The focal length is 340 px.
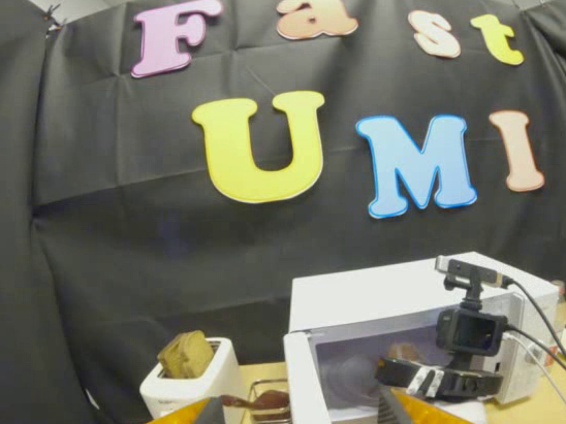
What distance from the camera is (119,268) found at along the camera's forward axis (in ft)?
2.57

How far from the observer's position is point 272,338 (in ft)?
2.69

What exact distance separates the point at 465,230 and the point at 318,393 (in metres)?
0.82

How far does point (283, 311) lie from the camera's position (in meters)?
0.83

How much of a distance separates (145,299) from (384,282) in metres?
0.60

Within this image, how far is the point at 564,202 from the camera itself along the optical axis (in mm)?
880

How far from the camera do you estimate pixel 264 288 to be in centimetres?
82.7

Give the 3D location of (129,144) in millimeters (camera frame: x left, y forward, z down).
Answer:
(417, 822, -219)

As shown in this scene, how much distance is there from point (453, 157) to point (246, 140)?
0.61 m

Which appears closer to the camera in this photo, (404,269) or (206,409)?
(206,409)

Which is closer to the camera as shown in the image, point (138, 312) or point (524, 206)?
point (138, 312)

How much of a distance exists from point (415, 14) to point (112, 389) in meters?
1.77

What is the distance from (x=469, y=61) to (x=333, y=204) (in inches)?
31.87

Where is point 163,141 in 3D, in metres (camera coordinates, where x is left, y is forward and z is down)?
(0.320, 0.836, -0.222)

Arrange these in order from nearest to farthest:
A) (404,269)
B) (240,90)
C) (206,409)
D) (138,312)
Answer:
(206,409) → (404,269) → (138,312) → (240,90)

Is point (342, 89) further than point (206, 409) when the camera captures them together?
Yes

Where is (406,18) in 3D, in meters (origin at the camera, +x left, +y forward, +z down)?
(-0.425, 0.937, -0.816)

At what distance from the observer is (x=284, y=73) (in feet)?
2.96

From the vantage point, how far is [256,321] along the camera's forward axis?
32.20 inches

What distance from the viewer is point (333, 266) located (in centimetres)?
85.9

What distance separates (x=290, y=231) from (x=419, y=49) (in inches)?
32.55

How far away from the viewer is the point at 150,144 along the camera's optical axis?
2.723 feet

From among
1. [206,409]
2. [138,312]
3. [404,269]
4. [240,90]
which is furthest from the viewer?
[240,90]
